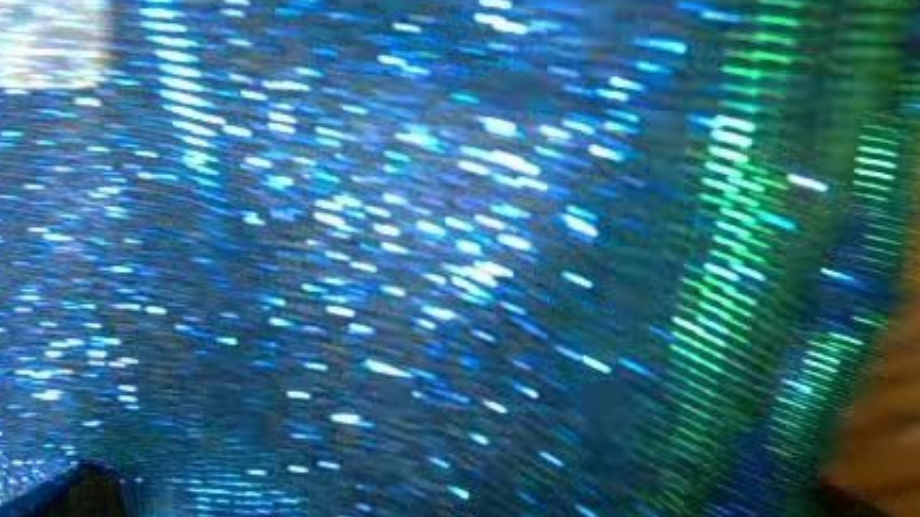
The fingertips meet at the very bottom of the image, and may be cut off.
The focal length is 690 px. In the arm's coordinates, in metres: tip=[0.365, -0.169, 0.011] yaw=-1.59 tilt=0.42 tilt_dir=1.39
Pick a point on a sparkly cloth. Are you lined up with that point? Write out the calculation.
Sparkly cloth: at (401, 192)
Spot straight below the gripper: (437, 505)
Offset right in the picture ≈ -0.009 m
Offset up in the picture ≈ 0.042 m
Picture right, in the arm's axes = (cos(yaw), sin(yaw)) = (cos(-1.59), sin(-1.59)) = (-0.019, -1.000)
Picture up, in the arm's axes = (-sin(yaw), cos(yaw)) = (1.000, -0.019)
Move = offset right * picture right + offset up * picture up = -0.009 * (-0.019, -1.000) + 0.042 * (1.000, -0.019) = (0.042, 0.008) m
New position = tip + move = (0.365, -0.169) + (0.042, 0.008) = (0.407, -0.161) m
Distance to move = sqrt(0.042^2 + 0.008^2) = 0.043 m
Lined up (within 0.02 m)? 0.043 >= 0.02, so no
